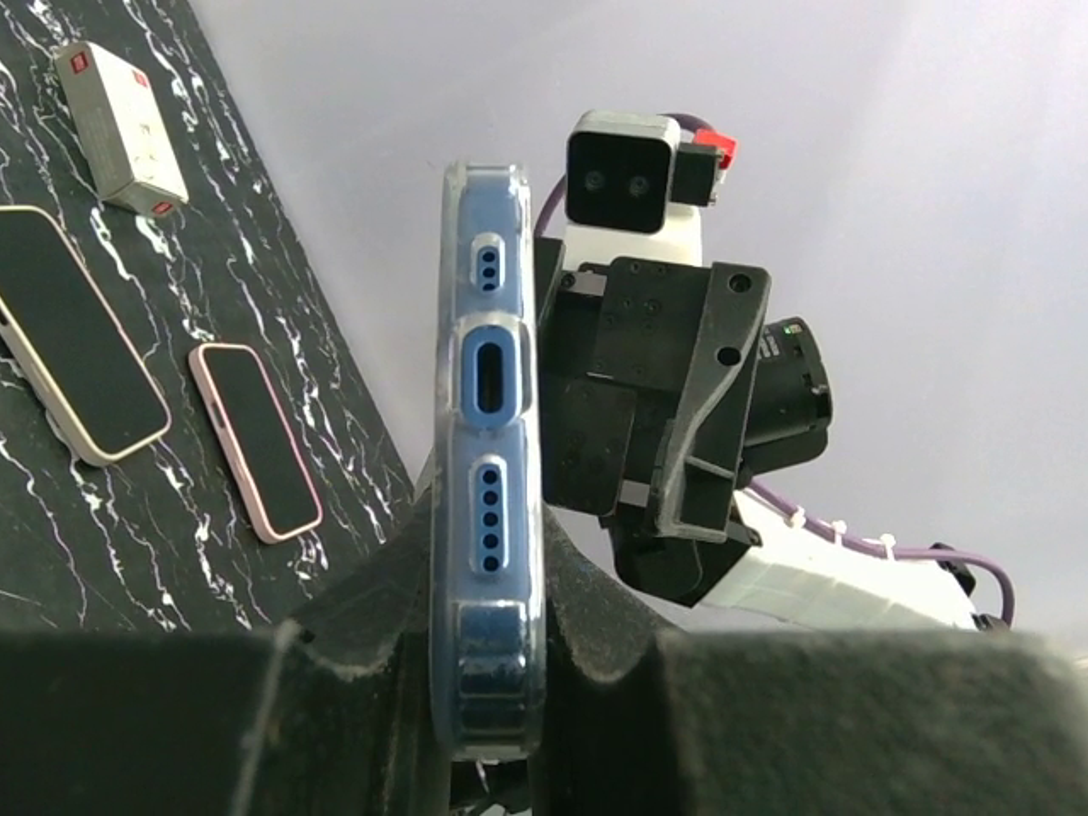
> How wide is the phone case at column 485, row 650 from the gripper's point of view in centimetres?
1.3 centimetres
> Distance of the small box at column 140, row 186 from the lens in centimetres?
50.2 centimetres
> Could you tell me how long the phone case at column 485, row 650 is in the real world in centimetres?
7.8 centimetres
